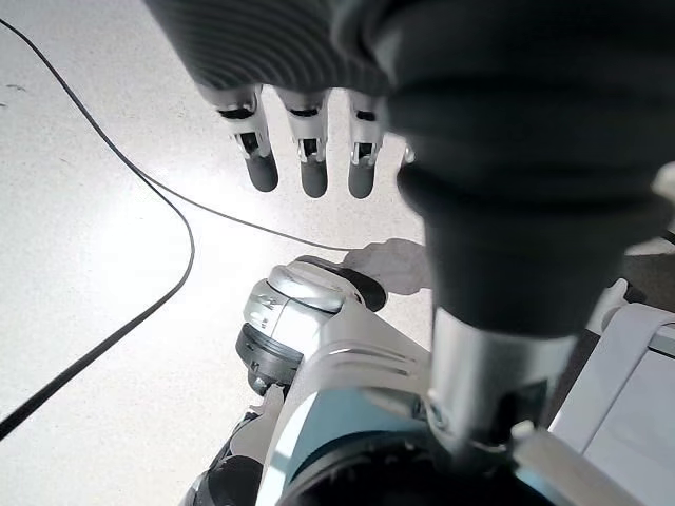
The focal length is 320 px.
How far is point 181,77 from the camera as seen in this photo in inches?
22.20

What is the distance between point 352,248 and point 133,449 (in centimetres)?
58.9

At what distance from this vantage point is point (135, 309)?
0.615 m

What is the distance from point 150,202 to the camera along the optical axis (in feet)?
1.961

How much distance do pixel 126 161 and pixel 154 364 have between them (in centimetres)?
38.0

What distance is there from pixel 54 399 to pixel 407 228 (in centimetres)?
77.4

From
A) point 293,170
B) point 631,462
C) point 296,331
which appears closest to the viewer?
point 296,331

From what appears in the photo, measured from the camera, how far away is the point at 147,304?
2.014 feet

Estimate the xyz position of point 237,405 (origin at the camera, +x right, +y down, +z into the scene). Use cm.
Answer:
(-18.0, 23.9, 62.2)

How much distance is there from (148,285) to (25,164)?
1.032ft

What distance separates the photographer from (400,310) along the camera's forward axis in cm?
68.2

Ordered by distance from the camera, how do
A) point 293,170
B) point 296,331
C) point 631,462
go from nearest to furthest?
point 296,331, point 631,462, point 293,170

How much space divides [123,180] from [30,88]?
0.231 meters

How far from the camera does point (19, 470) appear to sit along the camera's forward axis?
25.43 inches

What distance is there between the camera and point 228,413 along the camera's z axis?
24.58 inches

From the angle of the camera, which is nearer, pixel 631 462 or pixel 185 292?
pixel 631 462

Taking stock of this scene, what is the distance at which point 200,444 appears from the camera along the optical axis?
0.636 metres

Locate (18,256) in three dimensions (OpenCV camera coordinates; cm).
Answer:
(-59.5, -4.7, 61.6)

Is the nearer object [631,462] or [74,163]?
[631,462]

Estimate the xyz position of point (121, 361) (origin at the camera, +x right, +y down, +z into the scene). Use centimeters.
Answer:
(-40.3, 15.4, 62.4)

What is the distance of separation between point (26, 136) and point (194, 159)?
0.314 m

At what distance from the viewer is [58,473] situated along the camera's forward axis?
0.648 meters

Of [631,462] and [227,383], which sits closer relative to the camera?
[631,462]
